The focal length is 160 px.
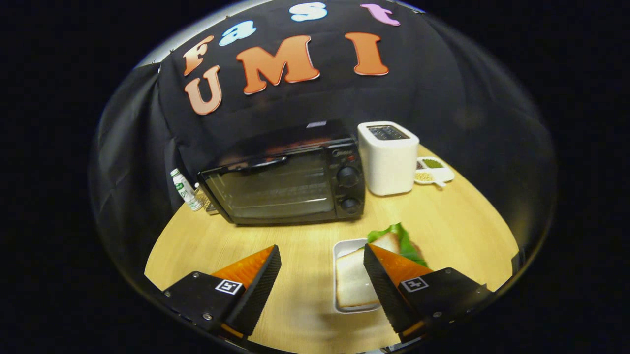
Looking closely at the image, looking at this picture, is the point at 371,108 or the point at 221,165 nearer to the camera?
the point at 221,165

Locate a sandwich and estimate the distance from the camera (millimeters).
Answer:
(351, 280), 175 millimeters

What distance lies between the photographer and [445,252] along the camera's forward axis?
208 mm

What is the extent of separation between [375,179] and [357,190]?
0.11m

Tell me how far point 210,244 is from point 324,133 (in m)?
0.43

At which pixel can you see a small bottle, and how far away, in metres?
(185, 189), 0.432 metres

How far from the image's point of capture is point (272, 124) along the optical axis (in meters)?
0.67

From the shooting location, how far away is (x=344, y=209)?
1.007 feet

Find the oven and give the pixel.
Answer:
(285,177)

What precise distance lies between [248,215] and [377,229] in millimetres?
290

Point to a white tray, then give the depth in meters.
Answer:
[347, 246], 0.251 meters

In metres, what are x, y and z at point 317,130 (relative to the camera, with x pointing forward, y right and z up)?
(0.339, -0.005, 0.136)

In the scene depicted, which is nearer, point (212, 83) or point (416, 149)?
point (416, 149)

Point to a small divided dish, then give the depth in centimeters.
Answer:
(433, 170), 39.1 centimeters

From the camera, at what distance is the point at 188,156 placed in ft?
2.61

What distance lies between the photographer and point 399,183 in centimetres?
35.3

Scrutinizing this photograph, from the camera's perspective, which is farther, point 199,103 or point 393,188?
point 199,103

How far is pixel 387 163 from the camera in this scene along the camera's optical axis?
32.2 centimetres

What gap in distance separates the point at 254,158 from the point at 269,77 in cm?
53.6

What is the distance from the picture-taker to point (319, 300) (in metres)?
0.20

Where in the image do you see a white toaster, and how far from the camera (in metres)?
(388,157), 0.313 metres

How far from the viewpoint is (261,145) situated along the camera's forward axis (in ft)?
1.07

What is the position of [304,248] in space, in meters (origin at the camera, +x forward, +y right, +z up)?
(0.303, -0.030, -0.150)
